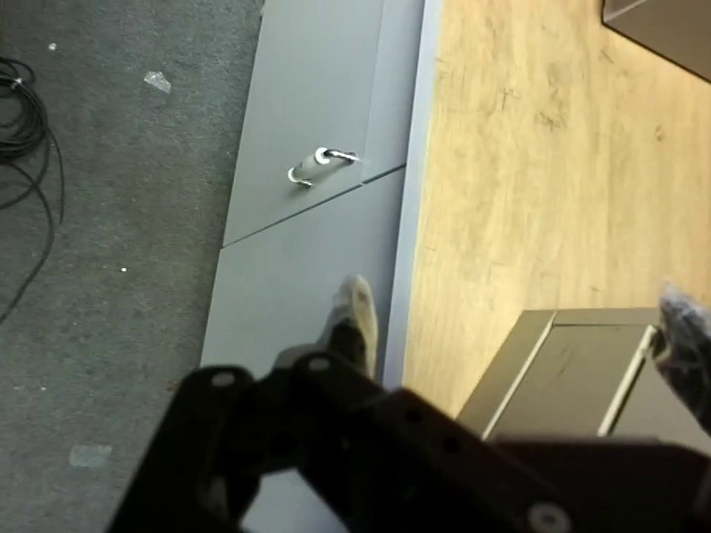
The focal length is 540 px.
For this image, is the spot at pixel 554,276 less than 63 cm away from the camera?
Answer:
yes
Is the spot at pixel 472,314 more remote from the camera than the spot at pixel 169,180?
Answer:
no
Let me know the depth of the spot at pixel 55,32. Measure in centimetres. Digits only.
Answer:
112.0
